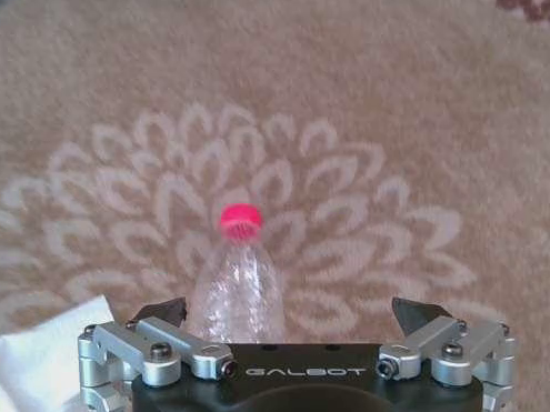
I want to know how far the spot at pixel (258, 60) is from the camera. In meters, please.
0.499 meters
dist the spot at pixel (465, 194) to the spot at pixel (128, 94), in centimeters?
35.0 centimeters
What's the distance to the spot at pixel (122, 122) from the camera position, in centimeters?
42.9 centimeters
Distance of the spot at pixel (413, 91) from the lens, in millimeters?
487 millimeters
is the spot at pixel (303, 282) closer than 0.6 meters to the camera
Yep
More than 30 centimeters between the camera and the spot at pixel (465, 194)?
Yep
